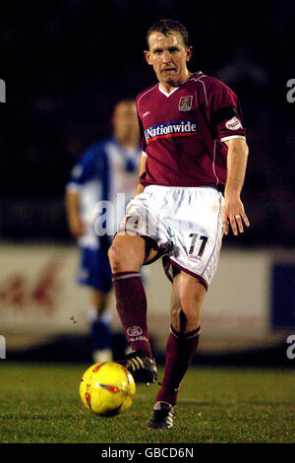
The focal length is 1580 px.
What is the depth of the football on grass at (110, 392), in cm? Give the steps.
Opposite edges: (78, 389), (135, 389)
Real size ~ 30.2 cm
Size in the image = 135 - 78 = 57 px
Depth = focal length * real size / size in the image = 1580 * 30.2 / 57 = 837.1 cm
